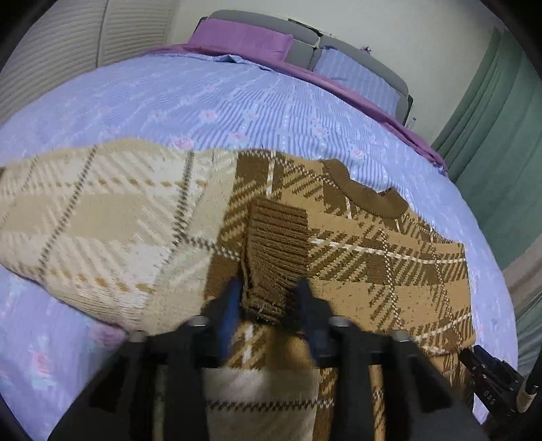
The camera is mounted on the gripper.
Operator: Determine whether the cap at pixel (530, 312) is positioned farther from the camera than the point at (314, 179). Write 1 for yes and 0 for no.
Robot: Not in view
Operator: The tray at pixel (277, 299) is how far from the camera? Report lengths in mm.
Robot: Not in the image
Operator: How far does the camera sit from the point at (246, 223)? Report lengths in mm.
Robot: 137
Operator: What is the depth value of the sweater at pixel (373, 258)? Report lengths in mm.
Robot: 154
